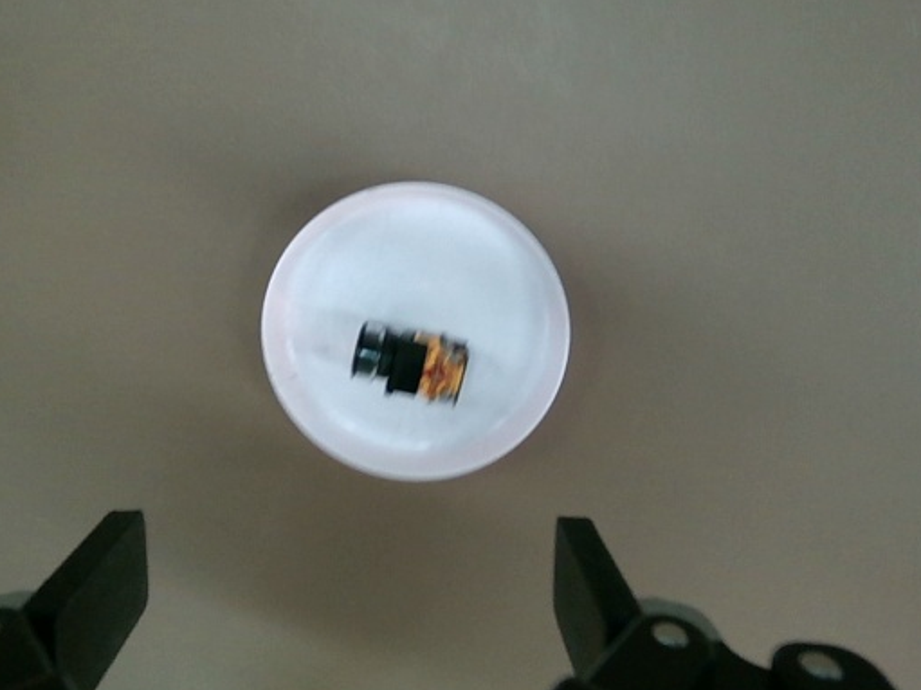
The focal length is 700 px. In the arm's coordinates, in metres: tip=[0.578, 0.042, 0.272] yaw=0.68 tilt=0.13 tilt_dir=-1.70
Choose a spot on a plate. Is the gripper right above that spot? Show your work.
Plate: at (417, 251)
Spot straight below the gripper: (421, 288)
Offset right in the image ≈ -0.002 m
Offset up in the image ≈ 0.023 m
Image right, in the arm's axes = (cos(yaw), sin(yaw)) = (cos(0.68), sin(0.68)) = (0.778, 0.629)
Image up, in the arm's axes = (-sin(yaw), cos(yaw)) = (-0.629, 0.778)
Move = offset right · image right + offset up · image up = -0.002 · (0.778, 0.629) + 0.023 · (-0.629, 0.778) = (-0.016, 0.017) m
New position = tip + move = (0.578, 0.042) + (-0.016, 0.017) = (0.562, 0.059) m
Length of the move = √((-0.016)² + 0.017²) = 0.023 m
Lined up (within 0.02 m)? 0.023 ≥ 0.02, so no
